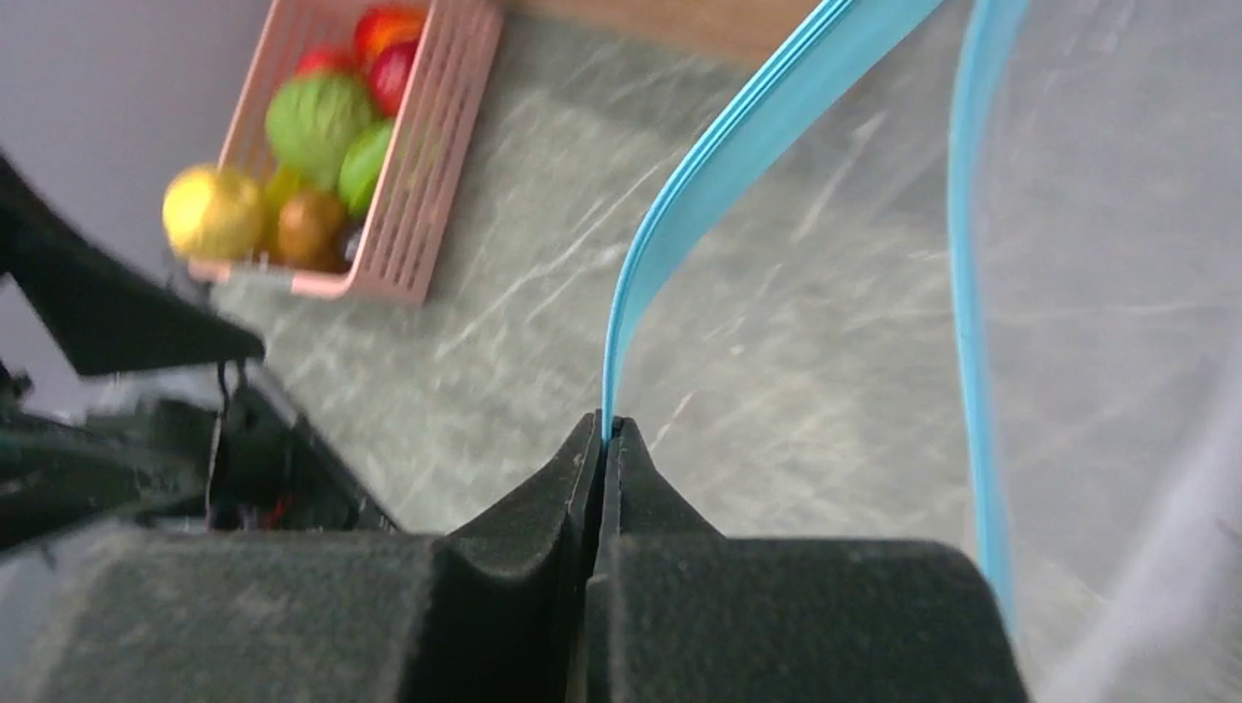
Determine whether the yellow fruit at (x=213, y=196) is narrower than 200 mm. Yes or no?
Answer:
yes
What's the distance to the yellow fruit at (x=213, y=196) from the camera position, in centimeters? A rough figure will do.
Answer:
48 cm
